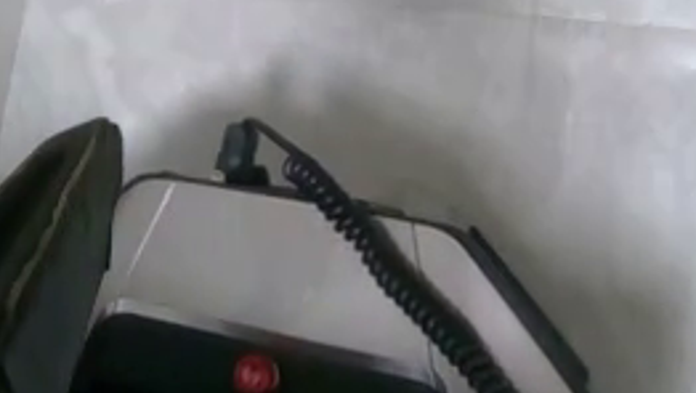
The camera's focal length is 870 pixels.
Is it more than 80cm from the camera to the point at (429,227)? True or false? False.
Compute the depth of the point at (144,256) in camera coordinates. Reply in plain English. About 62.7cm from the camera.
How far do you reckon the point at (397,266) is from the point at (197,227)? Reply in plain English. Roughly 14.8cm in a straight line.
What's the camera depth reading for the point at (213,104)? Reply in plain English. Estimated at 90.5cm.
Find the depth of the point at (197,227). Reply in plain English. It's roughly 61.6cm from the lens.
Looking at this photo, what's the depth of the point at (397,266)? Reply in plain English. It's about 55.9cm away.
